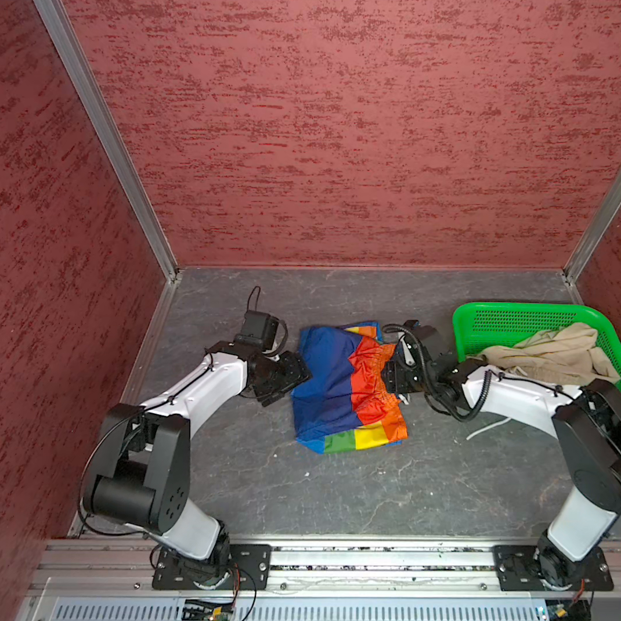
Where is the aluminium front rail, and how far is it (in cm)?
(63, 565), 76.1 cm
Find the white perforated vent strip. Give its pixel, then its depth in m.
(267, 613), 0.713 m
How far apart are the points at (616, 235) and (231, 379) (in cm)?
103.0
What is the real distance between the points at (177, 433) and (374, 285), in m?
0.82
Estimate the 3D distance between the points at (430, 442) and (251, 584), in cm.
43.3
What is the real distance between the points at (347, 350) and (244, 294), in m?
0.37
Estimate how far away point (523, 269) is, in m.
1.27
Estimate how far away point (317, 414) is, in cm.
90.5
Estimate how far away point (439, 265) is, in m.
1.28
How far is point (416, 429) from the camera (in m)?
0.93
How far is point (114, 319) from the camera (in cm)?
99.6
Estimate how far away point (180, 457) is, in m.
0.46
